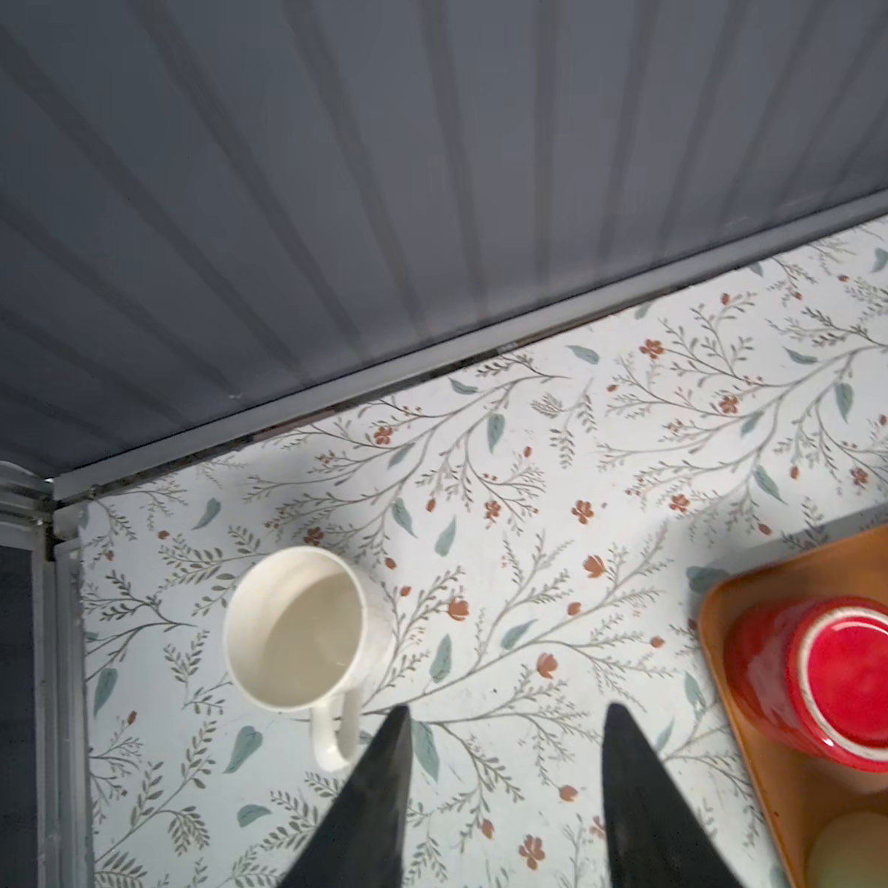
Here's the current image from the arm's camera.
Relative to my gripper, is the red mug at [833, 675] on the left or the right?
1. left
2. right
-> 2
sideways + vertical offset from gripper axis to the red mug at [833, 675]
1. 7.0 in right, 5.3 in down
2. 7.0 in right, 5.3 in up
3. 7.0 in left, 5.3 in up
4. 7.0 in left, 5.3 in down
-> 1
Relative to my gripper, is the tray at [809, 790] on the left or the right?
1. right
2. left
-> 1
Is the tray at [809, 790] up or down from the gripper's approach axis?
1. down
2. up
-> 1
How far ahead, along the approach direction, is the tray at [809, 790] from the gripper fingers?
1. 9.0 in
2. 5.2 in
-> 2
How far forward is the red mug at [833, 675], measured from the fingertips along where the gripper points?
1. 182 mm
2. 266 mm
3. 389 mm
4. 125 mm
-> 4
